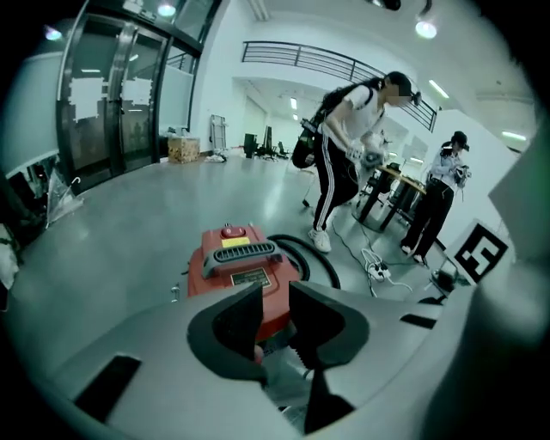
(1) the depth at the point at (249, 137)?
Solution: about 4.40 meters
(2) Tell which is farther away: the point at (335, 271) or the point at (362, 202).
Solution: the point at (362, 202)
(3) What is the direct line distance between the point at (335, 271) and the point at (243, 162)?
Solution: about 3.12 meters
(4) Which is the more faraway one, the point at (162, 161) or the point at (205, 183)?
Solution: the point at (162, 161)
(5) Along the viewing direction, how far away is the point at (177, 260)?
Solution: about 0.61 meters
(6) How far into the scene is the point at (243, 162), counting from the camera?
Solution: about 3.08 meters
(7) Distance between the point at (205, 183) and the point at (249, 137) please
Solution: about 3.85 meters
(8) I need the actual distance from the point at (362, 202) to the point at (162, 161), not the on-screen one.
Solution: about 4.30 meters
